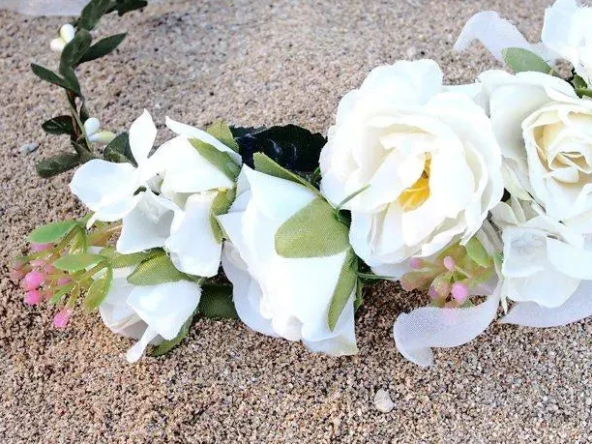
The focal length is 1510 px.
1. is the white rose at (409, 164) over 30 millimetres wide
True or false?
True
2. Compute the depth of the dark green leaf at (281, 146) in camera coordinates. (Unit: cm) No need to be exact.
42 centimetres
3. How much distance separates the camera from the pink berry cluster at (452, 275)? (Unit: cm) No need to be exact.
39 centimetres
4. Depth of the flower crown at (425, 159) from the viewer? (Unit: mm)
371 millimetres
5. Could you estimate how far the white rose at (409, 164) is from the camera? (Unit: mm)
370 millimetres
